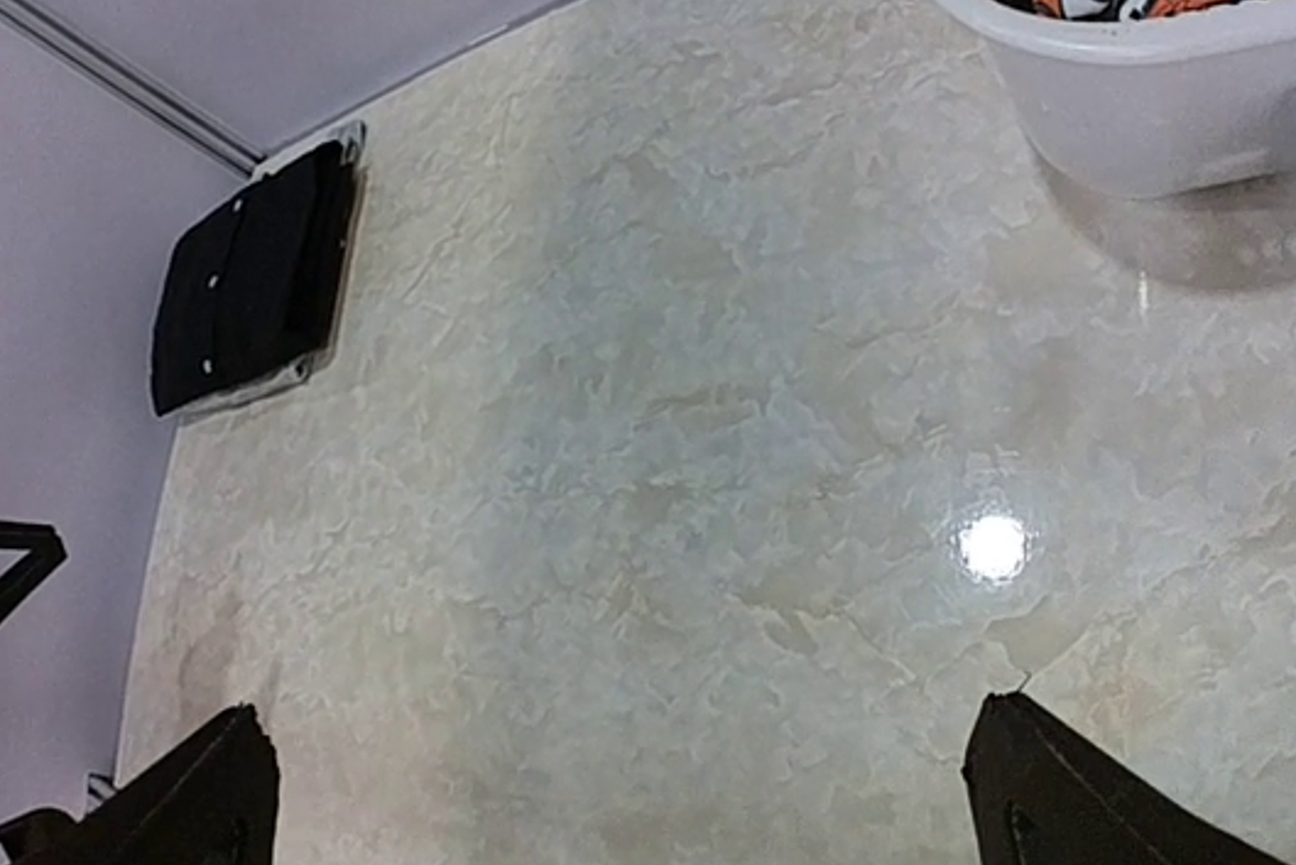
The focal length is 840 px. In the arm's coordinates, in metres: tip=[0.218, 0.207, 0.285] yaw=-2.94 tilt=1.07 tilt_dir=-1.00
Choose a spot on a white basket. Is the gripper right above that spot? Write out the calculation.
White basket: pixel (1145, 109)
Where the gripper would land: (998, 731)
Error right in the picture ≈ 0.121 m
Error up in the picture ≈ 0.197 m
Picture right, in the arm's axes = (cos(yaw), sin(yaw)) = (cos(-2.94), sin(-2.94)) = (-0.980, -0.200)
Picture up, in the arm's axes = (-sin(yaw), cos(yaw)) = (0.200, -0.980)
Move = error right × picture right + error up × picture up = 0.121 × (-0.980, -0.200) + 0.197 × (0.200, -0.980) = (-0.079, -0.217) m
New position = tip + move = (0.218, 0.207) + (-0.079, -0.217) = (0.139, -0.010) m
Distance to move = √((-0.079)² + (-0.217)²) = 0.231 m
Lined up (within 0.02 m)? 0.231 ≥ 0.02, so no
